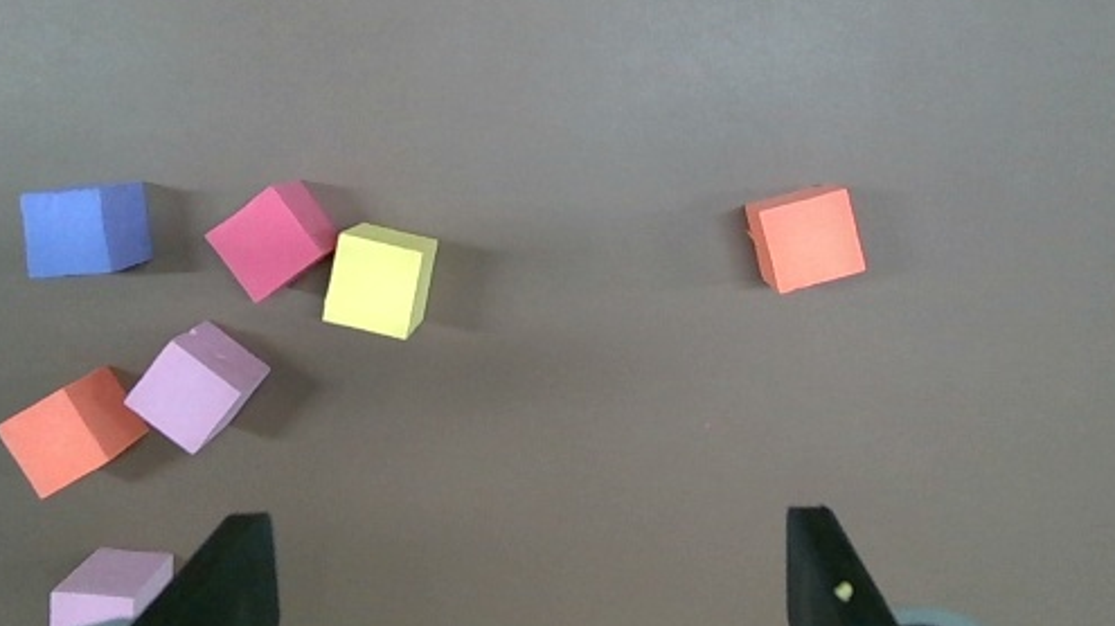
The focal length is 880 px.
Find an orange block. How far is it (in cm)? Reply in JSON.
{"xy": [68, 435], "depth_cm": 61.4}
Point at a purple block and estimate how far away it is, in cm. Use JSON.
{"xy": [203, 379], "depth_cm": 60.8}
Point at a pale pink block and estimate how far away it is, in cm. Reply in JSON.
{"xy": [118, 582], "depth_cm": 64.1}
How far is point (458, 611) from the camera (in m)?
0.686
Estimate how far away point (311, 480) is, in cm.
67.8
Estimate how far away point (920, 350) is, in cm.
65.7
